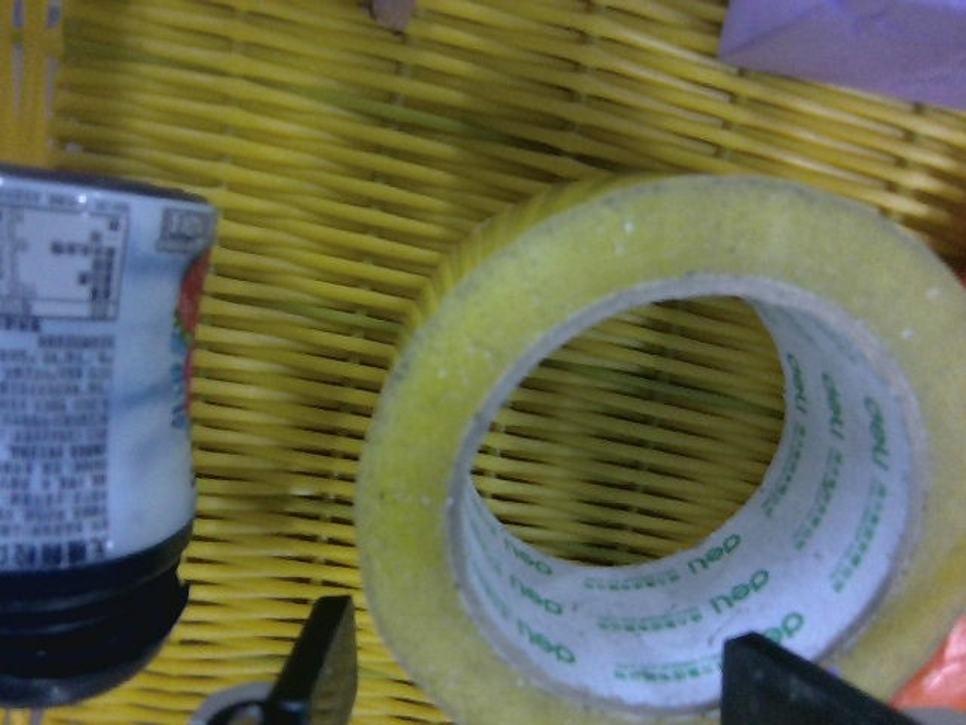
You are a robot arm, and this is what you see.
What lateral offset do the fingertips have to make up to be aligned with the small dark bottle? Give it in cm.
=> Left: 8 cm.
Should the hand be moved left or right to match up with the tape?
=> Right.
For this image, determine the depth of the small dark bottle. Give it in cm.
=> About 11 cm.
